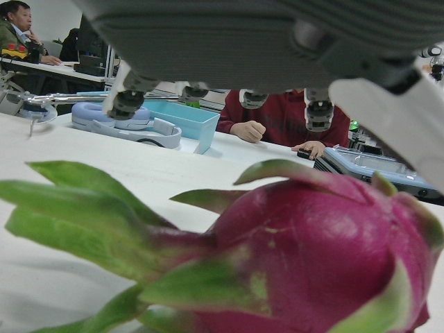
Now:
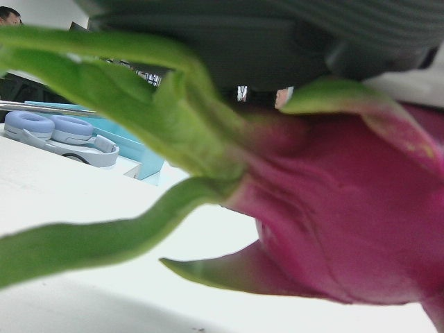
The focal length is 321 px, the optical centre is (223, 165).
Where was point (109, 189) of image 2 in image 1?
[197, 169]
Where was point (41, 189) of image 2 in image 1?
[141, 176]
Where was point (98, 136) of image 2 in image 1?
[155, 119]
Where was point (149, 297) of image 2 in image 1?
hidden
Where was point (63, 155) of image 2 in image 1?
[138, 141]
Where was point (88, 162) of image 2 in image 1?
[163, 145]
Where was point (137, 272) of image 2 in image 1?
hidden
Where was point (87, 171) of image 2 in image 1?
[167, 154]
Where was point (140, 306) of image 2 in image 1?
hidden
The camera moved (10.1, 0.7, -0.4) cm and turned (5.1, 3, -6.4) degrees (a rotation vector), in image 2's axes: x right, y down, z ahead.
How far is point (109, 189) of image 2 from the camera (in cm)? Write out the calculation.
In image 1: (197, 169)
Lens distortion: small
With the camera's turn undone = (197, 169) rotated by (-5.1, -3, 6.4) degrees = (178, 194)
Disparity in x = 178 - 109 = 69 px
Pixels from centre = 178 - 223 = -45 px
Depth = (focal length * move right - pixels from centre * move ahead) / disparity = (321 * 10.1 - (-45) * (-0.4)) / 69 = (3242.1 - 18) / 69 = 3224.1 / 69 = 46.7 cm
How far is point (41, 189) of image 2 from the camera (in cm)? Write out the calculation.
In image 1: (141, 176)
Lens distortion: small
With the camera's turn undone = (141, 176) rotated by (-5.1, -3, 6.4) degrees = (120, 195)
Disparity in x = 120 - 41 = 79 px
Pixels from centre = 120 - 223 = -103 px
Depth = (focal length * move right - pixels from centre * move ahead) / disparity = (321 * 10.1 - (-103) * (-0.4)) / 79 = (3242.1 - 41.2) / 79 = 3200.9 / 79 = 40.5 cm
